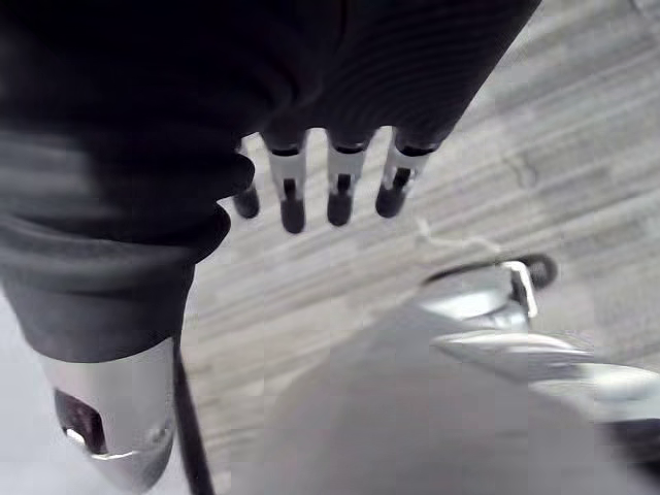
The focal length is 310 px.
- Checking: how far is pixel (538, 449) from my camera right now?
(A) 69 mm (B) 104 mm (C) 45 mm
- (B) 104 mm
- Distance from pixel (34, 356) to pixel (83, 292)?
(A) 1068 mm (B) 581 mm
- (B) 581 mm
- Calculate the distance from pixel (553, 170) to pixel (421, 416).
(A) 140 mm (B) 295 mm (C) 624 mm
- (C) 624 mm
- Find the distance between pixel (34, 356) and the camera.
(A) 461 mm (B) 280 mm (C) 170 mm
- (A) 461 mm
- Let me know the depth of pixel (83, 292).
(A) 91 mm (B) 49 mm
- (B) 49 mm
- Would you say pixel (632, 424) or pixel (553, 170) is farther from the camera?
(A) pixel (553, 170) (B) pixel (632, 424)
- (A) pixel (553, 170)
